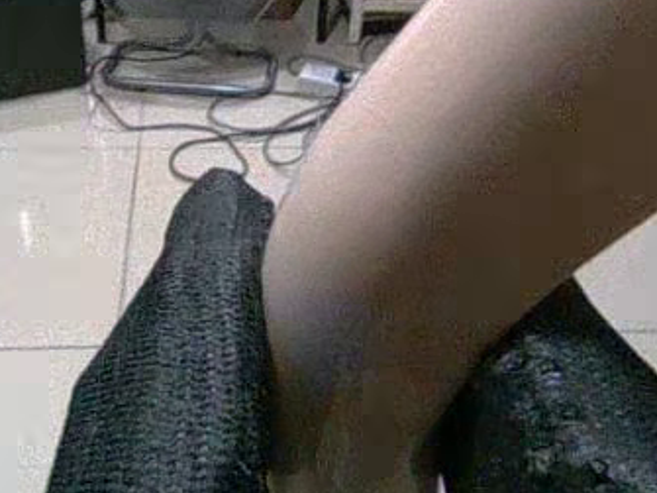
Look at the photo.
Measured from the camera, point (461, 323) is 65 mm away.
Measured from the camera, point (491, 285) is 63 mm away.
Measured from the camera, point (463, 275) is 63 mm away.
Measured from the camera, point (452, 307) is 64 mm away.
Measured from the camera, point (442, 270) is 62 mm away.
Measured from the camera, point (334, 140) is 69 mm away.
